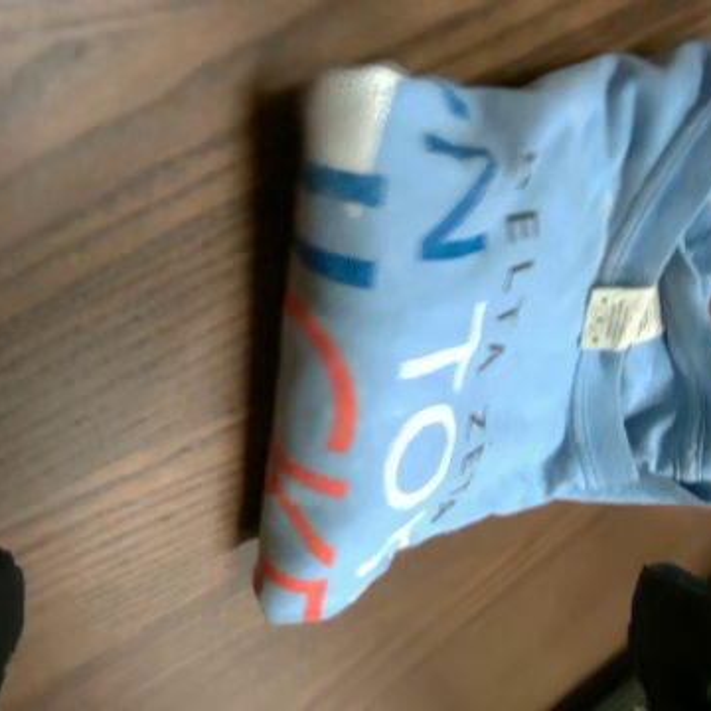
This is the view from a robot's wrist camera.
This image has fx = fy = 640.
(1) Suppose the lens faces north horizontally: is the T-shirt located at (x=522, y=236) more to the west or east of the image centre?
Solution: East
(2) Sliding the T-shirt located at (x=522, y=236) straight sideways out of the frame, which way is the shorter trip, right or left?
Solution: Right
